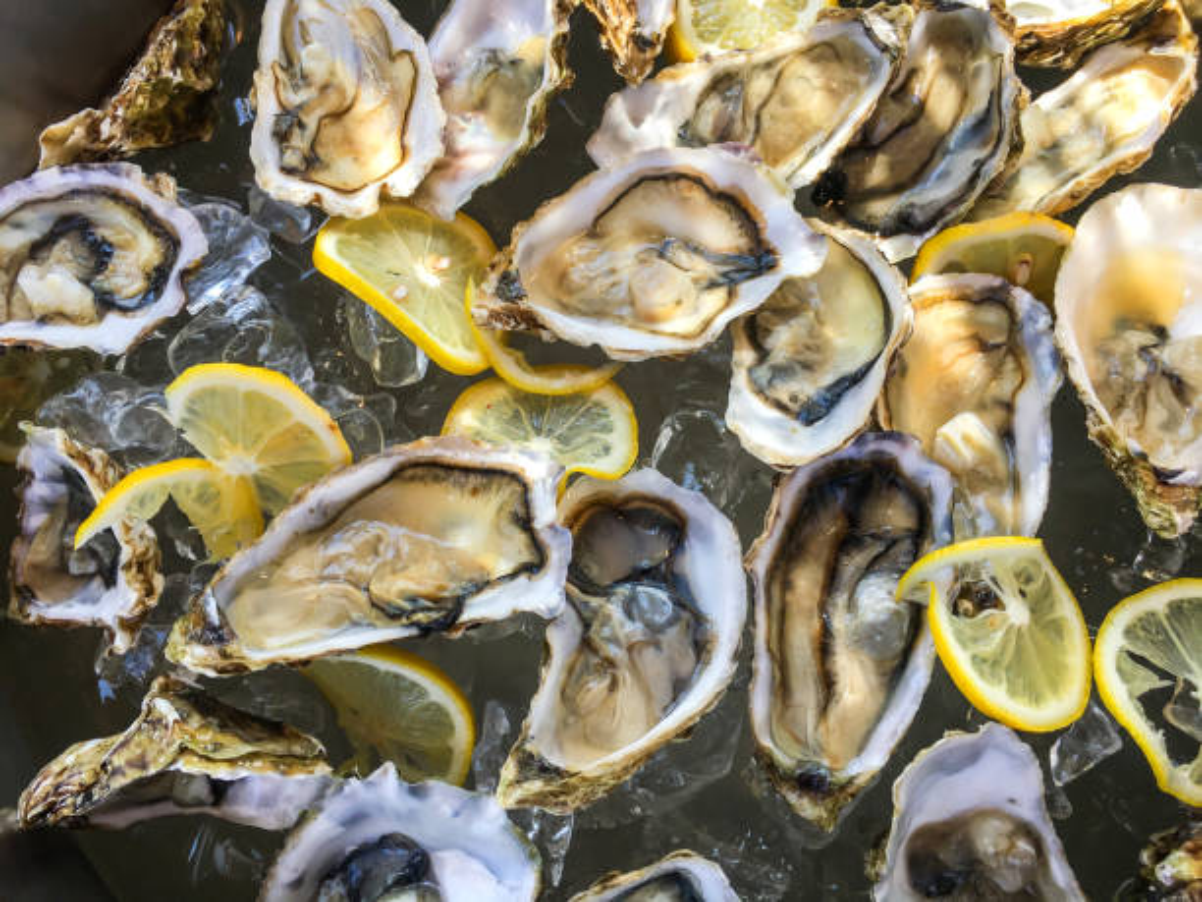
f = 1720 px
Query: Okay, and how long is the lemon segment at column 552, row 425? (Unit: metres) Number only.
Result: 0.050
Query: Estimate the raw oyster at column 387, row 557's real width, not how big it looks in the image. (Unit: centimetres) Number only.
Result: 4.6
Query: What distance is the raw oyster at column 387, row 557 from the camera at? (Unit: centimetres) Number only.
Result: 44.7
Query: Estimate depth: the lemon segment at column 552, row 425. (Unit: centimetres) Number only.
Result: 45.9
